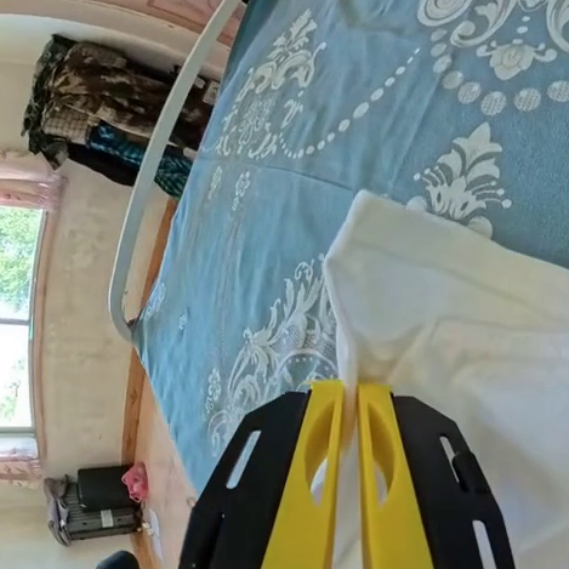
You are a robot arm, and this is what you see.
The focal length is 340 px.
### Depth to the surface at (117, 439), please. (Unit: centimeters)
About 343.9 centimeters from the camera.

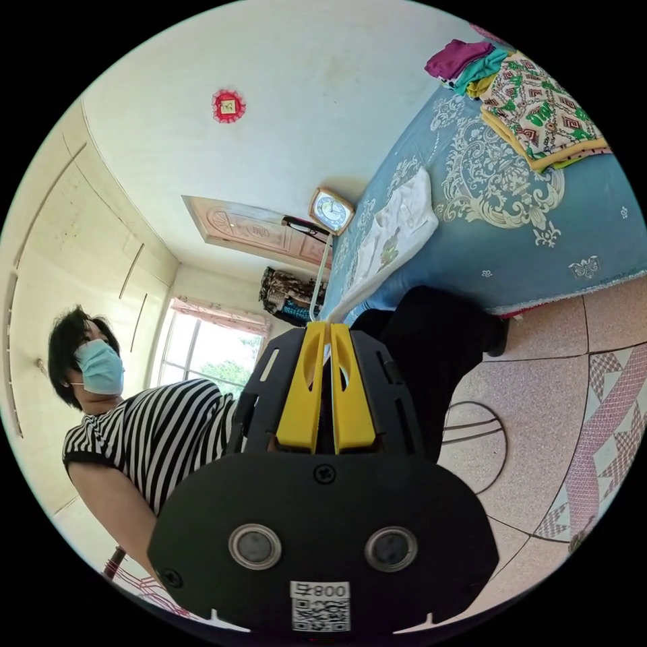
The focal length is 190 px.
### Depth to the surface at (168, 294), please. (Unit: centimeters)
About 346.8 centimeters from the camera.

